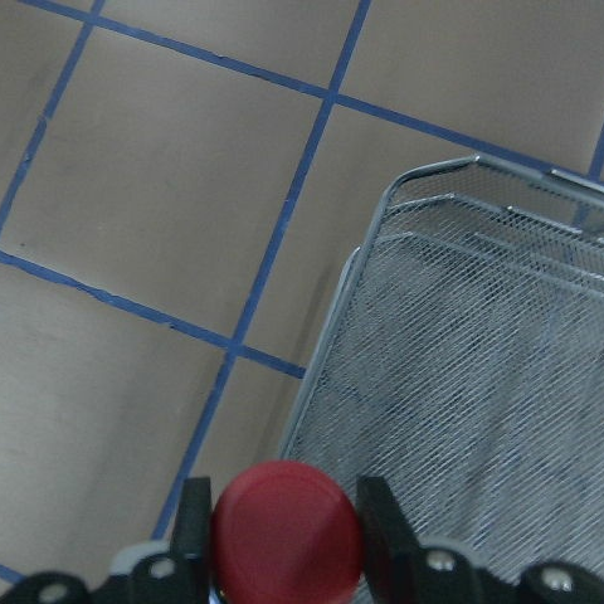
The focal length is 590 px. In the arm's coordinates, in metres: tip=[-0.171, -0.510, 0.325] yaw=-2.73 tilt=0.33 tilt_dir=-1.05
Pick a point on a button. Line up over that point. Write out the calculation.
Button: pixel (285, 539)
Spot straight below the gripper: (283, 512)
Error right in the picture ≈ 0.000 m
Error up in the picture ≈ -0.003 m
Picture right, in the arm's axes = (cos(yaw), sin(yaw)) = (cos(-2.73), sin(-2.73)) = (-0.916, -0.400)
Picture up, in the arm's axes = (-sin(yaw), cos(yaw)) = (0.400, -0.916)
Move = error right * picture right + error up * picture up = 0.000 * (-0.916, -0.400) + (-0.003) * (0.400, -0.916) = (-0.001, 0.003) m
Goal = tip + move = (-0.171, -0.510) + (-0.001, 0.003) = (-0.172, -0.507) m
Length of the move = sqrt((-0.001)^2 + 0.003^2) = 0.003 m
Lined up already (within 0.02 m)? 0.003 < 0.02, so yes
